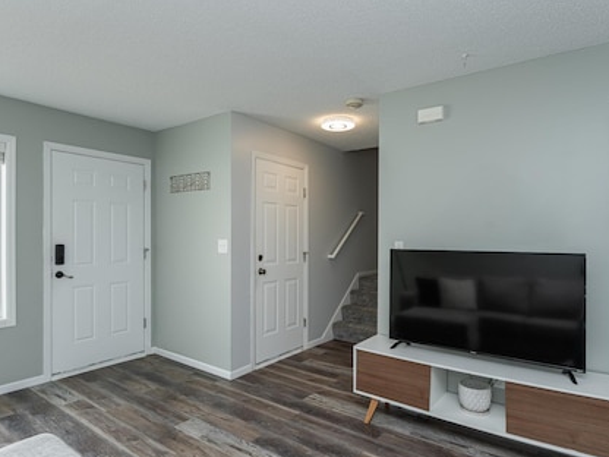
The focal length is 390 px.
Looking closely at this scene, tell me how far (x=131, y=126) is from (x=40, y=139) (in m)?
0.92

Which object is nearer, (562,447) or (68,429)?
(562,447)

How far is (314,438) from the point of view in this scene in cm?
251

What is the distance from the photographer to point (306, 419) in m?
2.77

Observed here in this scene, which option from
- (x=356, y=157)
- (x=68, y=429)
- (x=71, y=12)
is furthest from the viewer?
(x=356, y=157)

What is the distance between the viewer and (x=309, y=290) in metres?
4.55

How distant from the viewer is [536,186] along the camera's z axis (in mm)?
2621

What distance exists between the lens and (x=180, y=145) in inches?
160

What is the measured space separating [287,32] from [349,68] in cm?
63

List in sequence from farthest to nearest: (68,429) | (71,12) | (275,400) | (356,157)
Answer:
(356,157)
(275,400)
(68,429)
(71,12)

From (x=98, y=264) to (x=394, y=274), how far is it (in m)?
2.85

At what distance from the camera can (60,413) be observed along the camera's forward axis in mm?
2793

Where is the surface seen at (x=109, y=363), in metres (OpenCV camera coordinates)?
(-1.97, 1.37, 3.83)

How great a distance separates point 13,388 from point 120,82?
8.79 ft

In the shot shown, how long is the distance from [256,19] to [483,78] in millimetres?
1660

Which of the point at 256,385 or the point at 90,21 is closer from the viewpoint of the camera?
the point at 90,21

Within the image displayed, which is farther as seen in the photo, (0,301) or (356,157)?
(356,157)

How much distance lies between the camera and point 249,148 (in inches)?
150

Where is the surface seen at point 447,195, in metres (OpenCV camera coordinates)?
(1.05, -0.24, 2.94)

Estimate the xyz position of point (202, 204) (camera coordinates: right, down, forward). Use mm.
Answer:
(-1007, -233, 3827)

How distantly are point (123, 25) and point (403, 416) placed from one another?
10.1 feet

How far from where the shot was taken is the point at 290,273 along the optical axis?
14.2 feet

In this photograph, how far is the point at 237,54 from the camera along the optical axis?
252 cm
